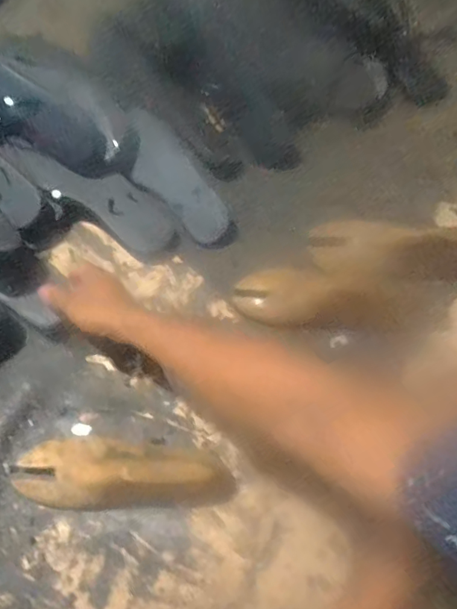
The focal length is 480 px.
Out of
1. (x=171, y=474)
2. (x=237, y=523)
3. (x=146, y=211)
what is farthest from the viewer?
(x=146, y=211)

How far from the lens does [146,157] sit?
2.169 ft

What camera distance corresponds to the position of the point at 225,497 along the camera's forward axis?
55.6cm

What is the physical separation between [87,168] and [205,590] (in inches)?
21.38

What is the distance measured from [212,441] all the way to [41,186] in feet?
1.330

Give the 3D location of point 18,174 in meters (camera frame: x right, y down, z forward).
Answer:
(-0.281, -0.173, 0.640)

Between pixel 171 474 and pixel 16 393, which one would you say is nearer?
pixel 171 474

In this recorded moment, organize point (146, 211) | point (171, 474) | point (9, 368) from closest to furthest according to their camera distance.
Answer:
point (171, 474) < point (9, 368) < point (146, 211)

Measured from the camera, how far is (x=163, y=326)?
464 millimetres

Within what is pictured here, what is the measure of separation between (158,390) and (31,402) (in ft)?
0.530

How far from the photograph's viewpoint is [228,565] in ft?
1.729

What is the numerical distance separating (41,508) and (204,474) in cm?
21.6

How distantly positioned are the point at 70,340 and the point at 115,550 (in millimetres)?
264

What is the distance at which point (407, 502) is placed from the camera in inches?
10.54

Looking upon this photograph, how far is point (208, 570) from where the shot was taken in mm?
524

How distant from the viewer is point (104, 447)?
0.543m

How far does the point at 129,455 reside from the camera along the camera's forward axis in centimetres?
52.4

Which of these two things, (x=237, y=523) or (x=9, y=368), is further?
(x=9, y=368)

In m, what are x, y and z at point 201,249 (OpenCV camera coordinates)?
(-0.038, -0.076, 0.665)

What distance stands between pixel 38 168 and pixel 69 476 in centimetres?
40.3

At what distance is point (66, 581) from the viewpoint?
0.515 metres

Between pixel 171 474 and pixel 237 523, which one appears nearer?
pixel 171 474

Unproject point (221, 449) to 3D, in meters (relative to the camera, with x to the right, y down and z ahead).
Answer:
(-0.009, 0.178, 0.577)
